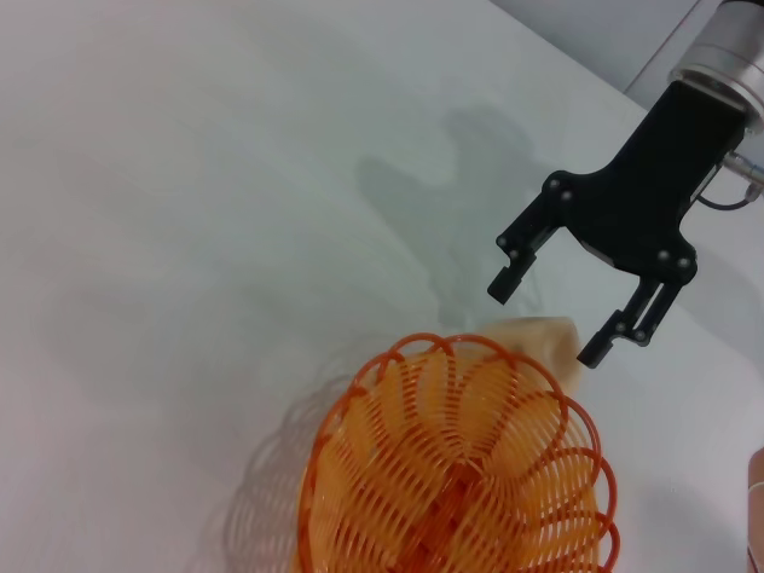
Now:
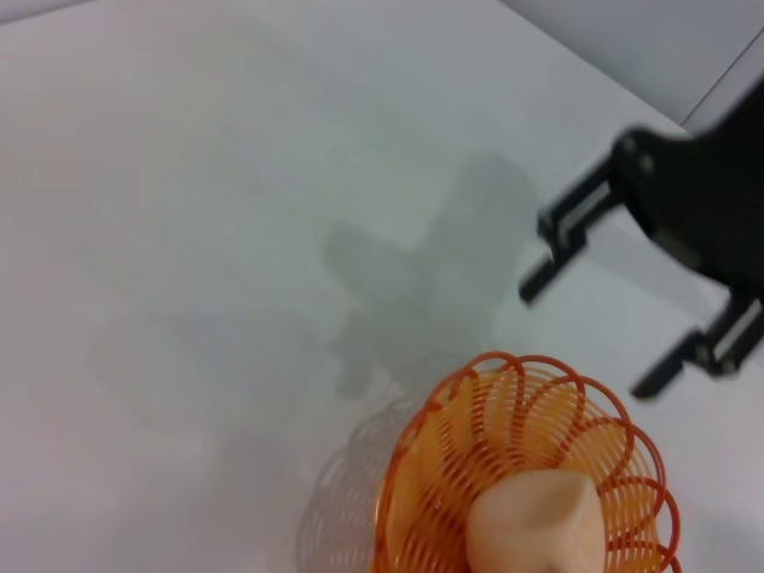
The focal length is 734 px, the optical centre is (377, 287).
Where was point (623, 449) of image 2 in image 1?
[558, 421]
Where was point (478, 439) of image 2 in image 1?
[412, 423]
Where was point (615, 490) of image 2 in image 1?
[553, 463]
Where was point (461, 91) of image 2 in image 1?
[401, 60]
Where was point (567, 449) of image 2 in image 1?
[504, 426]
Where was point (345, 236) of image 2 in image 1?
[279, 213]
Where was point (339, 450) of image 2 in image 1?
[271, 433]
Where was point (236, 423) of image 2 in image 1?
[161, 411]
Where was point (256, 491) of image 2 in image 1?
[183, 480]
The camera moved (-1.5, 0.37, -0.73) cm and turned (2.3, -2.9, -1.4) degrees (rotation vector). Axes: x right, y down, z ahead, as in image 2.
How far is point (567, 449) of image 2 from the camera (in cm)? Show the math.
Match in image 1: (504, 426)
Lens distortion: small
Without the rotation = (504, 426) rotated by (-2.3, 2.9, 1.4) degrees = (540, 462)
Disparity in x = 540 - 567 = -27 px
Pixels from centre = 540 - 377 = 163 px
Depth = (focal length · move right - pixels from centre · move ahead) / disparity = (734 · (-1.5) - 163 · (-0.73)) / (-27) = (-1101 - (-118.99)) / (-27) = -982.01 / (-27) = 36.4 cm
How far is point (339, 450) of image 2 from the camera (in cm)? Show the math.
Match in image 1: (271, 433)
Lens distortion: small
Without the rotation = (271, 433) rotated by (-2.3, 2.9, 1.4) degrees = (304, 461)
Disparity in x = 304 - 339 = -35 px
Pixels from centre = 304 - 377 = -73 px
Depth = (focal length · move right - pixels from centre · move ahead) / disparity = (734 · (-1.5) - (-73) · (-0.73)) / (-35) = (-1101 - 53.29) / (-35) = -1154.29 / (-35) = 33.0 cm
